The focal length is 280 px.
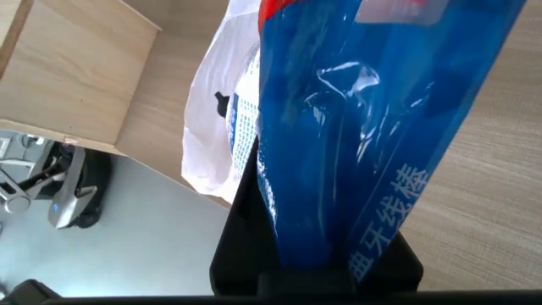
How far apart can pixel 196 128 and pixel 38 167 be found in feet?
5.702

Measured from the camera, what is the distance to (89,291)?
63.15 inches

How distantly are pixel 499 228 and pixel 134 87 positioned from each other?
76.4 cm

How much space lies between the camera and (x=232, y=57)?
1.528ft

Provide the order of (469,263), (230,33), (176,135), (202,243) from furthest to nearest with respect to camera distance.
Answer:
(202,243) → (176,135) → (230,33) → (469,263)

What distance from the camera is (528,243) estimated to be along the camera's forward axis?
31.7 centimetres

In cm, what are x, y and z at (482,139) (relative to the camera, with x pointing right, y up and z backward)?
(27.6, 1.4, -35.7)

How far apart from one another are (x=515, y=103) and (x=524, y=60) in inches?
2.33

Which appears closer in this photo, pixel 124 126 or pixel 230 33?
pixel 230 33

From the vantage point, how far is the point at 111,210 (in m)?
1.679

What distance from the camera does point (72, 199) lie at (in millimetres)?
1527

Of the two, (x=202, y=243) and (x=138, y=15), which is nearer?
(x=138, y=15)

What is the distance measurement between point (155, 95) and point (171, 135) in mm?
131

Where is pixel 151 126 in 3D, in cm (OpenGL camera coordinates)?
(-28.1, 5.6, -64.8)

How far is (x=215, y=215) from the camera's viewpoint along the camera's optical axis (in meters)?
1.351

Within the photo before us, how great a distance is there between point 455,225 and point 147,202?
5.059 ft

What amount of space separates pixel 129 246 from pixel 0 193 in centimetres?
71.6

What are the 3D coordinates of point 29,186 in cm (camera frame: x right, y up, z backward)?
(-137.1, -20.7, -155.3)

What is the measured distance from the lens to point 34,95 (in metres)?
0.538

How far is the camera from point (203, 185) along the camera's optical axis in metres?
0.430

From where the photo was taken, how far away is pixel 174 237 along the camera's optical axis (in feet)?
4.671

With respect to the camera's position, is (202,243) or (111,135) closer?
(111,135)

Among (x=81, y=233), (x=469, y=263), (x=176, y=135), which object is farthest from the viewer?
(x=81, y=233)
